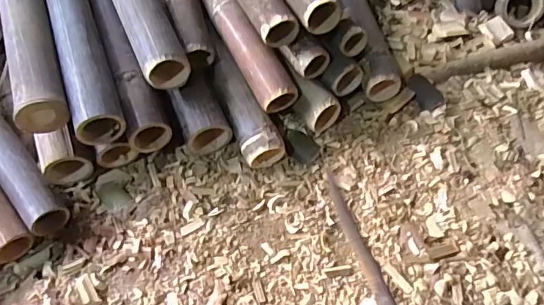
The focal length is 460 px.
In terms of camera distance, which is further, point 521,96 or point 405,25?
point 405,25

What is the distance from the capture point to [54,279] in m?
0.60

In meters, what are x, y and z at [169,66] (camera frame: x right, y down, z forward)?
(-0.139, -0.117, 0.617)

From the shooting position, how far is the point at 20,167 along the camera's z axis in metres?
0.64

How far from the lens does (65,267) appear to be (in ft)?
2.01

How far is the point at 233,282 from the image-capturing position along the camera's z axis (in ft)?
1.97

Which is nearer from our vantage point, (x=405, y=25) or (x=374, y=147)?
(x=374, y=147)

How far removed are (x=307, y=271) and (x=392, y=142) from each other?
237 millimetres

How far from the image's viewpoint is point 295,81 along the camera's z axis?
667 mm

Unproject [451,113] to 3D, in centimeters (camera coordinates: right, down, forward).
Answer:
(27.8, -6.1, 71.1)

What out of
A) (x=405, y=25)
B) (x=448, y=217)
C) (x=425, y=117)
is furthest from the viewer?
(x=405, y=25)

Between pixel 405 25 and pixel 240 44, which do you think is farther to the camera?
pixel 405 25

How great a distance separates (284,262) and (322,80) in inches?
10.69

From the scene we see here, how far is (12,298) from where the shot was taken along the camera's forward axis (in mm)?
597

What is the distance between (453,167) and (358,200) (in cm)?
15.0

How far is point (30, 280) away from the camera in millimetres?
605

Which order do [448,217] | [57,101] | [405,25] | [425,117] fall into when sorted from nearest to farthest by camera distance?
[57,101], [448,217], [425,117], [405,25]

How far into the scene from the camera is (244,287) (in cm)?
59.6

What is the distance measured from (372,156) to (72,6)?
0.50m

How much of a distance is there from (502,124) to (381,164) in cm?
20.0

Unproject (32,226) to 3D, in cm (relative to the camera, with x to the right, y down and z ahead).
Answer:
(-31.4, 9.7, 59.6)

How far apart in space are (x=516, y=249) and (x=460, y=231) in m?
0.07

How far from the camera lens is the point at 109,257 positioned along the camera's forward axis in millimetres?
619
